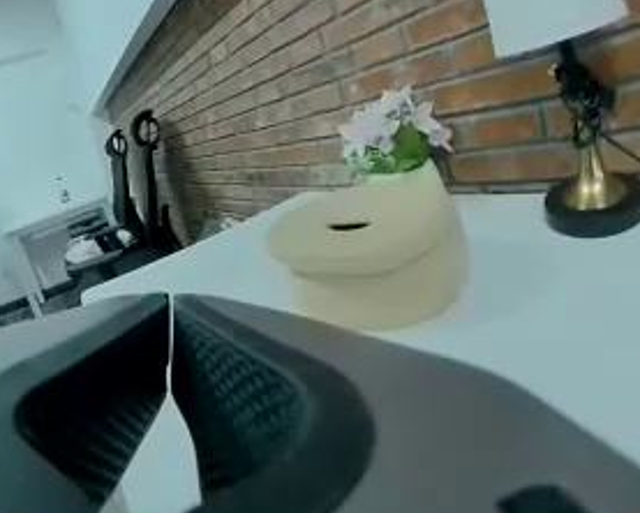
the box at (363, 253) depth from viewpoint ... 13.7 inches
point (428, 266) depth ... 14.1 inches
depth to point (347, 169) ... 32.0 inches
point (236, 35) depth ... 32.2 inches
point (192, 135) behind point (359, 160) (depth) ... 27.9 inches
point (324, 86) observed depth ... 28.7 inches
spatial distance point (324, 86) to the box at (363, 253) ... 20.5 inches
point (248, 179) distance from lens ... 45.1 inches
